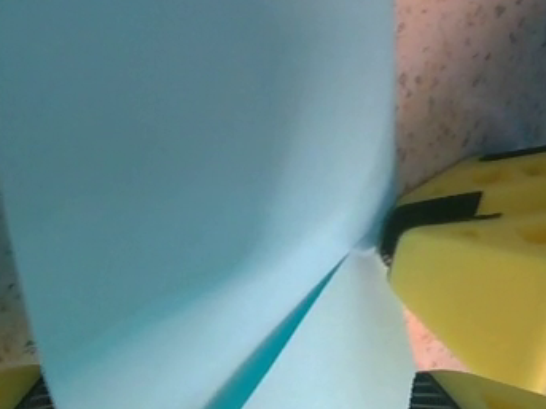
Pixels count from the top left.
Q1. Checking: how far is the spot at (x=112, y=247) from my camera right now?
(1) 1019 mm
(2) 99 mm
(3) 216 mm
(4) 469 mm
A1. 2

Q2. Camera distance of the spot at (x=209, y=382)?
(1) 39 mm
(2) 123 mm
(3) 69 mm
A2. 2

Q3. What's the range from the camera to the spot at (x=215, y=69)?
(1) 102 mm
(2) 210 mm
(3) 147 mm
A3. 1

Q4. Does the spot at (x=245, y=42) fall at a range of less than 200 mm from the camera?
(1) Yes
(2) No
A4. 1

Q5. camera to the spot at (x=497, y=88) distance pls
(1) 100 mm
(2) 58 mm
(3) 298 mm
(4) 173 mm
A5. 4

